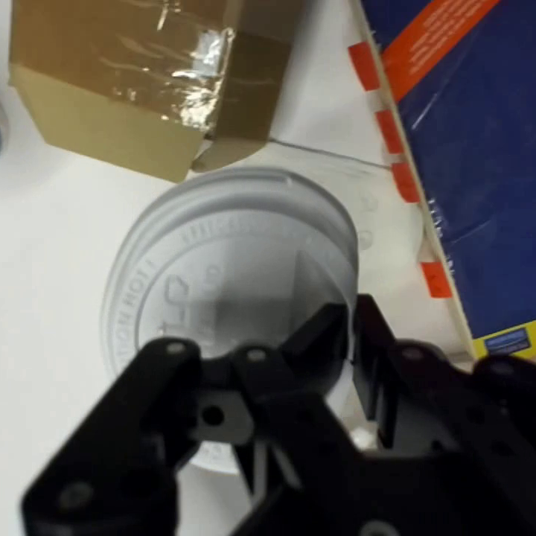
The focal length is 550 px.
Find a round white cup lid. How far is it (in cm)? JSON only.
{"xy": [234, 256], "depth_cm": 15.7}
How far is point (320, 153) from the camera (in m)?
0.346
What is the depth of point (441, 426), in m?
0.097
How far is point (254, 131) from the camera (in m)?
0.302
